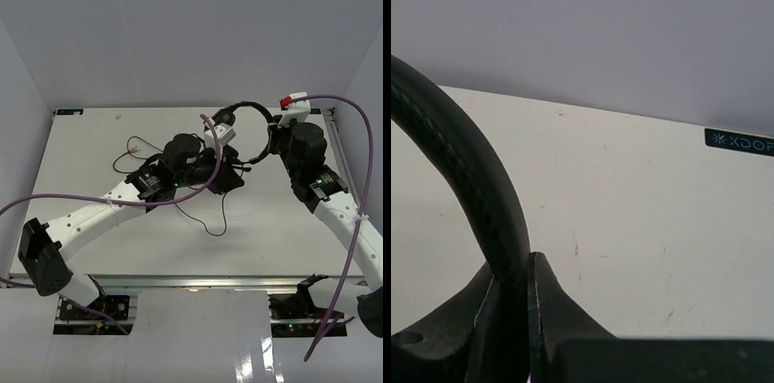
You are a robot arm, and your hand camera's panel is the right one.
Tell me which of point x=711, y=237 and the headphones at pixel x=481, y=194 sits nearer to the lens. headphones at pixel x=481, y=194
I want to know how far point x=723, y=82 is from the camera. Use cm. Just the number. 57.6
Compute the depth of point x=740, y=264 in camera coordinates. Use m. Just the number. 0.516
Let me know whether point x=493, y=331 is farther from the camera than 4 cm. yes
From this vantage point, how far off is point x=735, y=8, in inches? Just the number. 19.5
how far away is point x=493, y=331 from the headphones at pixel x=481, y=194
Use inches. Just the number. 1.4
